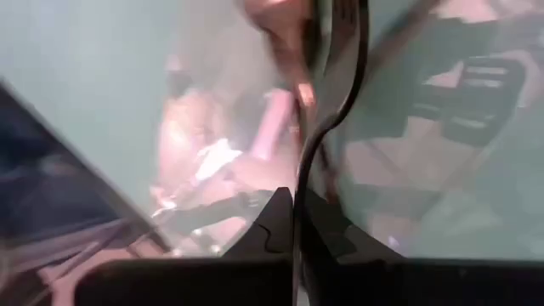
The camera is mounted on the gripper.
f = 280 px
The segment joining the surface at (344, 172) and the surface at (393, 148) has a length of 2.7 cm.
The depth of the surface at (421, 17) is 10.0 cm.
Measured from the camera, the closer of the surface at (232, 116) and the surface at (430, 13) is the surface at (430, 13).
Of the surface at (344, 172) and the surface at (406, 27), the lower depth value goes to the surface at (406, 27).
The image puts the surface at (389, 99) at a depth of 11.5 cm.
